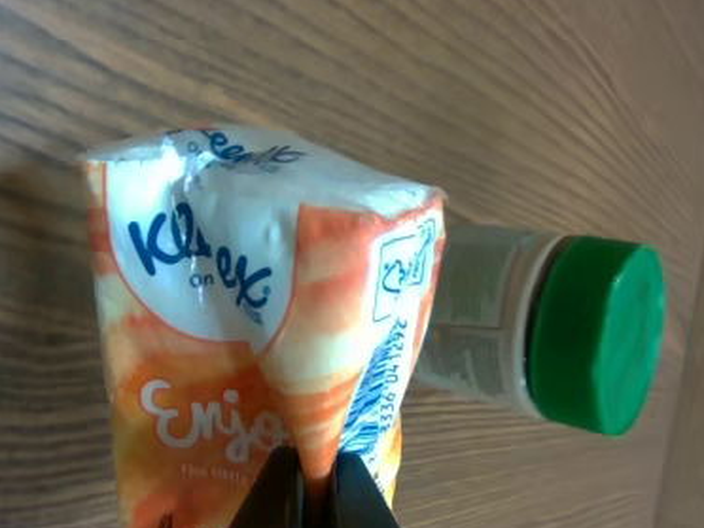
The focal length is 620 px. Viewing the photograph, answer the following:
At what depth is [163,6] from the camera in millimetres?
155

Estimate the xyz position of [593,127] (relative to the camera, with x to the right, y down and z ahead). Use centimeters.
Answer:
(14.8, -8.4, 38.2)

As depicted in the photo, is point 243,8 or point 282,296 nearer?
point 282,296

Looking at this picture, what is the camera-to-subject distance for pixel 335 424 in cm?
8.3

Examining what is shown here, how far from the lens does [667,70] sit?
47.5 centimetres

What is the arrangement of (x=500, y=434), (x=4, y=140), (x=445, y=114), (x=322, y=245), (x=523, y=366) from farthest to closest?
1. (x=500, y=434)
2. (x=445, y=114)
3. (x=523, y=366)
4. (x=4, y=140)
5. (x=322, y=245)

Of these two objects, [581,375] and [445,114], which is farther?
[445,114]

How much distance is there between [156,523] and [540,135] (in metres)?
0.285

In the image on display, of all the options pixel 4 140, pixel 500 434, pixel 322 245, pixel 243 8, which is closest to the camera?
pixel 322 245

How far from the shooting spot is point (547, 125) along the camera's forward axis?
0.334 m

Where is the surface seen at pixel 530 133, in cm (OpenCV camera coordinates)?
(9.2, -6.7, 31.9)

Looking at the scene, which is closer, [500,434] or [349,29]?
[349,29]

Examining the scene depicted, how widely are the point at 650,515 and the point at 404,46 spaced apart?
0.561 metres

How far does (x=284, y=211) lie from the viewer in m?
0.080

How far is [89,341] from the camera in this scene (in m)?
0.152

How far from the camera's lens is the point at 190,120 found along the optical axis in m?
0.166

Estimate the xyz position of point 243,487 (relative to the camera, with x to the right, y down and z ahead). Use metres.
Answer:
(-0.017, 0.035, 0.095)

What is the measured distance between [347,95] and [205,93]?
0.196 ft

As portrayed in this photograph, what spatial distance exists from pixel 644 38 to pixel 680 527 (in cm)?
46.4

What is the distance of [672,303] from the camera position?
568 mm

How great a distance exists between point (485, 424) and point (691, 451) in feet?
1.322

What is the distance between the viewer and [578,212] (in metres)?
0.378

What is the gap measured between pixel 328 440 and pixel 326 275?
0.074 feet
